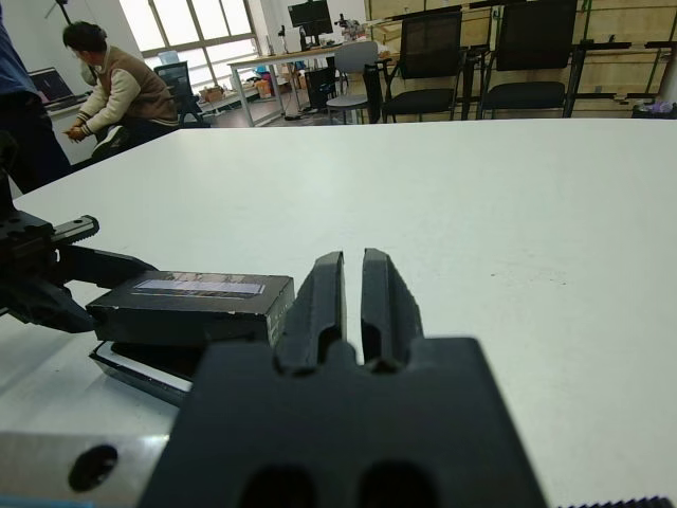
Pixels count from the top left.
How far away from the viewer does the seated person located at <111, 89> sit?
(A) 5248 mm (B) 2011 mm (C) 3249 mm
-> (B) 2011 mm
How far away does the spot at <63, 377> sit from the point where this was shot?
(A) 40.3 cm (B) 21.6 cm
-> (B) 21.6 cm
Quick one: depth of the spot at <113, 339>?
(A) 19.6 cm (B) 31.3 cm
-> (A) 19.6 cm
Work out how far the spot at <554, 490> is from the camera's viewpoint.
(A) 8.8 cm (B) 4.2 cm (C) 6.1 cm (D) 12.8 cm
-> (D) 12.8 cm
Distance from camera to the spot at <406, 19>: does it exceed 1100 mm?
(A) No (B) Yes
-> (B) Yes
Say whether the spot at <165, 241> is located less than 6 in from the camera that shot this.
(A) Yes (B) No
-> (B) No
